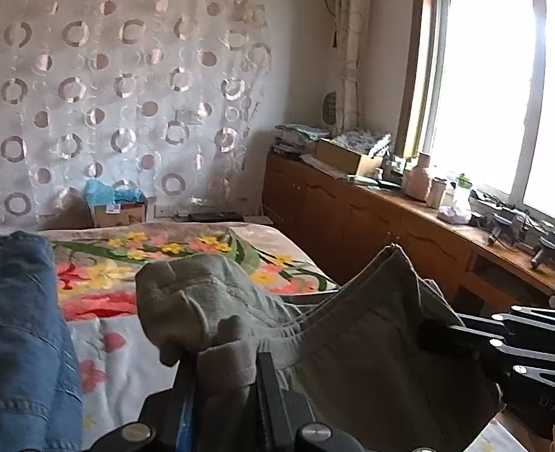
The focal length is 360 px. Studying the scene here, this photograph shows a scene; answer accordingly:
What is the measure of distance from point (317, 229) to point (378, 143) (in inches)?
24.07

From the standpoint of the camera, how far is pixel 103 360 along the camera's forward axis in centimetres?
34.5

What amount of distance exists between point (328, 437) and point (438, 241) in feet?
4.919

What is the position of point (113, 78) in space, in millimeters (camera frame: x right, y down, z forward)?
(-853, -834, 1691)

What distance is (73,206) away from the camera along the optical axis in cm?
179.8

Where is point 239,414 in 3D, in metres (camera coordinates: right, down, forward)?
(-0.011, 0.057, 0.098)

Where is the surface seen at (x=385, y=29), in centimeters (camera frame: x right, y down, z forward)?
(71.1, -124.3, 194.4)

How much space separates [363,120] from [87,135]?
166.2 centimetres

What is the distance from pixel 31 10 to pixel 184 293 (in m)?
2.036

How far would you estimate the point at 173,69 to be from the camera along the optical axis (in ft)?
6.043

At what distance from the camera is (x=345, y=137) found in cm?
210.0

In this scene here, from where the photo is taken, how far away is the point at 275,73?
7.216 feet

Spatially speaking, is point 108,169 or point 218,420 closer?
point 218,420

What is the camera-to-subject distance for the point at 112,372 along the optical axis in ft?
1.091

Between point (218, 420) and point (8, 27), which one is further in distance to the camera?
point (8, 27)

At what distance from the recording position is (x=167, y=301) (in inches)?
4.49

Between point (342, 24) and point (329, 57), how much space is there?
1.080ft

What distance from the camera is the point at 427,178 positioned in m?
1.693

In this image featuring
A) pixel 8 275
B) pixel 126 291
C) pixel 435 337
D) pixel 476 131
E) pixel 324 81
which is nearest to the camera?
pixel 435 337

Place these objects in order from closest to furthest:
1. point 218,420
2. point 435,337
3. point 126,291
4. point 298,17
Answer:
point 218,420 → point 435,337 → point 126,291 → point 298,17

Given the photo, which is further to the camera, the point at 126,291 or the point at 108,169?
the point at 108,169

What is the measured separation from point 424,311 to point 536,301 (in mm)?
1258

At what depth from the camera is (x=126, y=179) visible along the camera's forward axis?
1.939m
